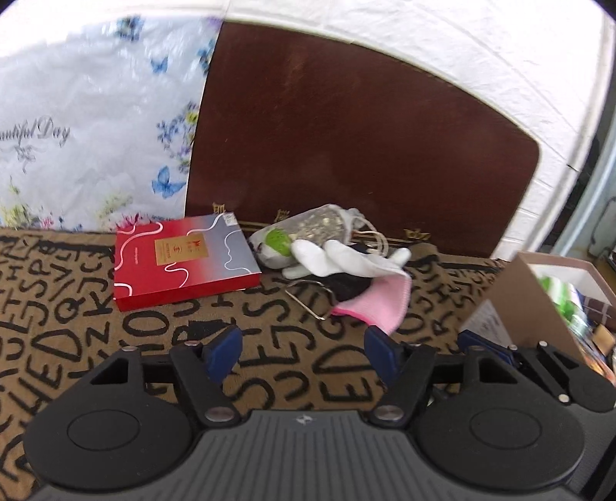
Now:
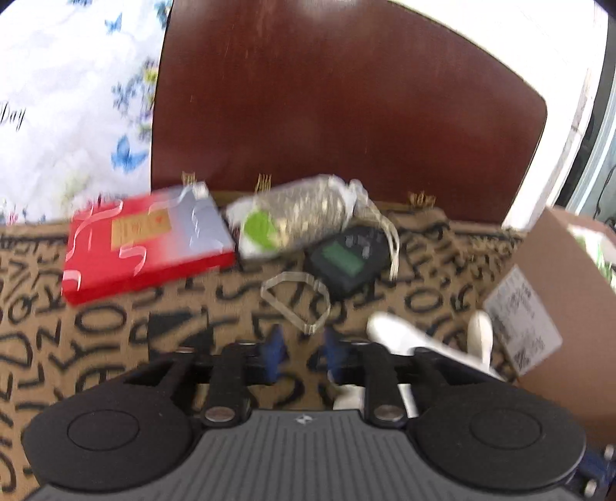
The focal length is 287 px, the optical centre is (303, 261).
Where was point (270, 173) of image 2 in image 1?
[288, 209]
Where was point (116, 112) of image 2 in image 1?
[159, 145]
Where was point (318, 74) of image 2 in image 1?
[335, 127]
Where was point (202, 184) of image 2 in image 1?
[231, 215]
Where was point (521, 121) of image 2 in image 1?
[514, 165]
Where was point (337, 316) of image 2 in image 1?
[337, 332]
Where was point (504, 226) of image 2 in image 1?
[493, 259]
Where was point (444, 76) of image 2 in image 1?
[444, 128]
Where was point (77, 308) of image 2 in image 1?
[124, 313]
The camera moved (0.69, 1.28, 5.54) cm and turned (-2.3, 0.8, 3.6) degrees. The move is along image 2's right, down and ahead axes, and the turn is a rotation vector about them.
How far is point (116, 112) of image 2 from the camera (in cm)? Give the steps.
In image 1: (159, 145)
Lens distortion: too large to triangulate
Estimated depth ≈ 18.7 cm
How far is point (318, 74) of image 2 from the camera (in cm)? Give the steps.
In image 1: (335, 127)
Lens distortion: too large to triangulate
Estimated depth ≈ 21.5 cm
